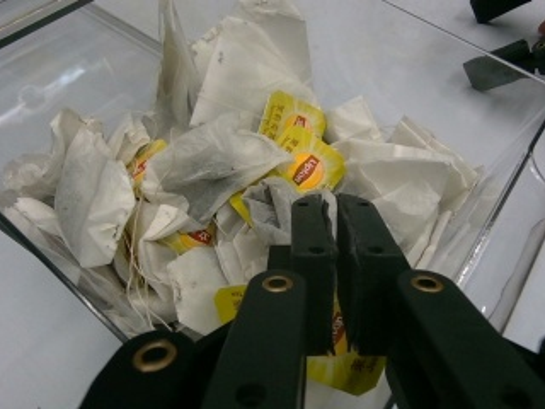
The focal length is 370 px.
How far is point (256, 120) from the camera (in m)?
0.16
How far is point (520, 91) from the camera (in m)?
0.26
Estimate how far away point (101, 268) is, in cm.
13.5
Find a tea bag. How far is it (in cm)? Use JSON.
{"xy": [218, 157], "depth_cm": 13.8}
